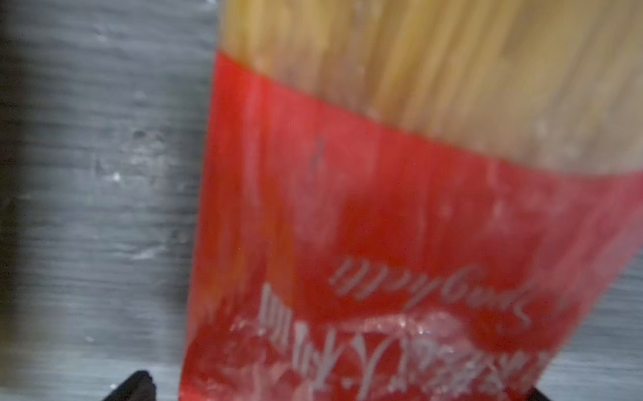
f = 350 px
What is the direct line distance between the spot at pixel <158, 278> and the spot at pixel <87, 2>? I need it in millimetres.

About 60 millimeters apart.

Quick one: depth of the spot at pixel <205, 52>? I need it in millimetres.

That's 68 millimeters.

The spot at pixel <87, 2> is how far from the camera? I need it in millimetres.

64 millimeters.

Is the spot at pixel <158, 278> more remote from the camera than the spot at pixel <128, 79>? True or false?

True

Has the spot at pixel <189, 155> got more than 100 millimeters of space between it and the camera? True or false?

False

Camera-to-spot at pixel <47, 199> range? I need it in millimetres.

Close to 82 millimeters.

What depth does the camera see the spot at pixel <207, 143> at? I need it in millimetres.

The depth is 74 millimeters.

